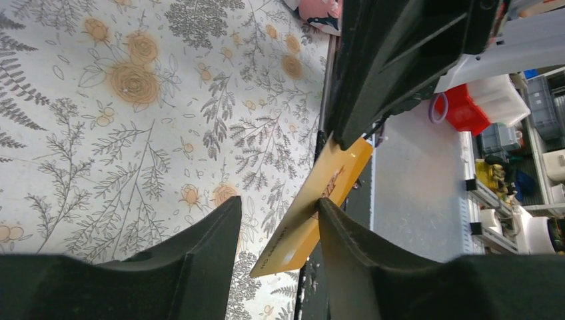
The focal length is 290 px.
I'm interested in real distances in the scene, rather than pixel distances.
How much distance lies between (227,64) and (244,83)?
0.097ft

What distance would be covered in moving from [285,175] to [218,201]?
97 millimetres

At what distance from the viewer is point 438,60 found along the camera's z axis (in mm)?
141

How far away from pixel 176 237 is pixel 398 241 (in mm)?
467

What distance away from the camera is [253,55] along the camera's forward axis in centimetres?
37.3

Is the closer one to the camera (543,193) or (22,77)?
(22,77)

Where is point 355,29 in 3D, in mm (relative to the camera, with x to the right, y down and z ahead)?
(29, -54, 115)

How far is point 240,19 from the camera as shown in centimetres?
37.3

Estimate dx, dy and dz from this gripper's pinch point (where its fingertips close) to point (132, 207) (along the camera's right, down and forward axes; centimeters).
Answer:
(-12.8, 2.0, 9.6)

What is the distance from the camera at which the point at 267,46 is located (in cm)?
39.2

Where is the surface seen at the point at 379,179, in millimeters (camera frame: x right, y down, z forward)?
(162, 27, 485)

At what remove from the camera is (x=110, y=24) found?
10.56 inches

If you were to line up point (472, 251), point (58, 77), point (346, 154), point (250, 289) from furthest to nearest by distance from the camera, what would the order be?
point (472, 251), point (250, 289), point (58, 77), point (346, 154)

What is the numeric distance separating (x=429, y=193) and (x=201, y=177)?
490 millimetres

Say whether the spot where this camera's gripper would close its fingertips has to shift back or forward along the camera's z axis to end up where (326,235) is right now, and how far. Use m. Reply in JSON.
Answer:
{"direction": "back", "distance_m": 0.044}

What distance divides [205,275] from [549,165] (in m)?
4.079

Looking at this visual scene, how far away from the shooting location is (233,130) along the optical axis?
1.074 ft

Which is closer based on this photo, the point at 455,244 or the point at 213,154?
the point at 213,154

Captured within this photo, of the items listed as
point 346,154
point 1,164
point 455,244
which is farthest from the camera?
point 455,244

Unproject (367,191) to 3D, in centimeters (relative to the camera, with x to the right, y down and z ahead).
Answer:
(13.2, 4.4, 45.2)

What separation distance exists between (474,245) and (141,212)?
2.419 feet

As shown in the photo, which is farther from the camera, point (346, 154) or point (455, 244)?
point (455, 244)

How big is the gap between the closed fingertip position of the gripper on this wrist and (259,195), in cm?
18.3

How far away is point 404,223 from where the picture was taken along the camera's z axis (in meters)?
0.506

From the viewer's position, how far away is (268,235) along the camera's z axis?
0.326m

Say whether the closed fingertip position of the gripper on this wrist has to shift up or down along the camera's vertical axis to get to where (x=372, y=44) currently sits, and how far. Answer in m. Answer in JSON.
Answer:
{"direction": "up", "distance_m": 0.065}

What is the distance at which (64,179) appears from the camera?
220mm
